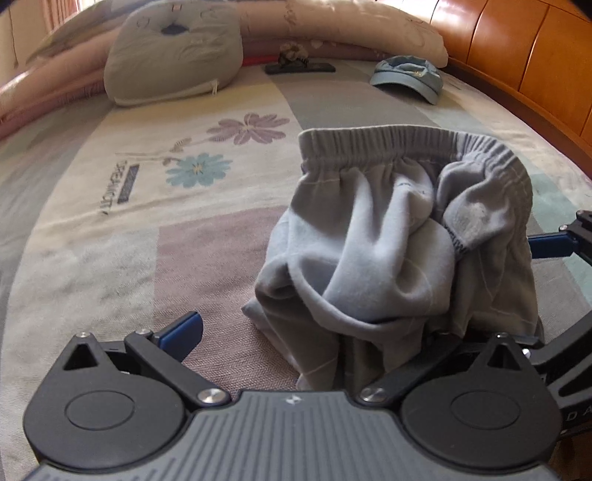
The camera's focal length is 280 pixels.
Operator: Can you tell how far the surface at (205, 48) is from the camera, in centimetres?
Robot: 40.7 centimetres
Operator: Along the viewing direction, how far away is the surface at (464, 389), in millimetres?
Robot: 54 millimetres
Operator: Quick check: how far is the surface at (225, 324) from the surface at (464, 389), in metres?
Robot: 0.141 metres
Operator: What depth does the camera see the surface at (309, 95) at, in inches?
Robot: 16.6 inches
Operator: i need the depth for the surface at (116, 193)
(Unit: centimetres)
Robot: 24.9 centimetres
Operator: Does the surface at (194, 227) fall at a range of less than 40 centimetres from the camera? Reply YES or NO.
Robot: YES
